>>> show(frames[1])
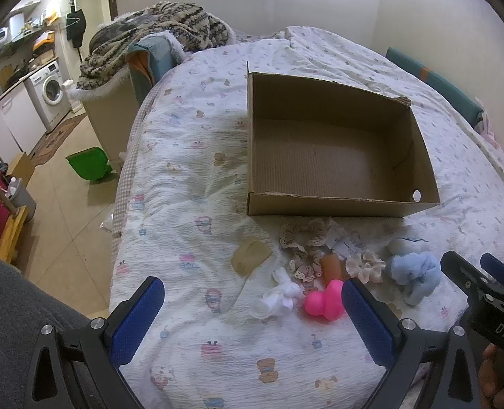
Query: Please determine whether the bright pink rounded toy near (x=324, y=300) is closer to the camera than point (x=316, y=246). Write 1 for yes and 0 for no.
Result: 1
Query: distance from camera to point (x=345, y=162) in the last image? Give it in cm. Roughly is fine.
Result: 33
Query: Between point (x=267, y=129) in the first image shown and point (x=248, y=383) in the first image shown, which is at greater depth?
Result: point (x=267, y=129) in the first image shown
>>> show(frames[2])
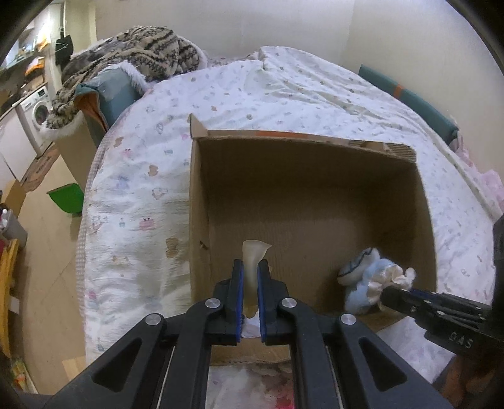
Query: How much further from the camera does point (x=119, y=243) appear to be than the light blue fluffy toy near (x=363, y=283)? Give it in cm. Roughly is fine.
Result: 4
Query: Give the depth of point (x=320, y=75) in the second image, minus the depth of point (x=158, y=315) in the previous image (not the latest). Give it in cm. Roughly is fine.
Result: 68
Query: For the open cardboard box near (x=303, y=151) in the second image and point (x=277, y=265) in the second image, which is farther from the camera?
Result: point (x=277, y=265) in the second image
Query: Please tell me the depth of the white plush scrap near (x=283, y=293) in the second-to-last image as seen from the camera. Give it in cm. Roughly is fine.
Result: 20
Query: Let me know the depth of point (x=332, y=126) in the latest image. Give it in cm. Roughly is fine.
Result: 51
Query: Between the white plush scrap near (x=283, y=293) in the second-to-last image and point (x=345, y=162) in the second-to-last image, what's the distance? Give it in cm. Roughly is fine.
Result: 24
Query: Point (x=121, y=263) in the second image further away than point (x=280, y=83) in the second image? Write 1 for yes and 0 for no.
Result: 0
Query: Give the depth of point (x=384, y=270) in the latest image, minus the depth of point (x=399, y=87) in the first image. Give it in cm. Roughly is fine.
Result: -60
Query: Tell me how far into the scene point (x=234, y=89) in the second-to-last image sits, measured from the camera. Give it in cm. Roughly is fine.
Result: 54
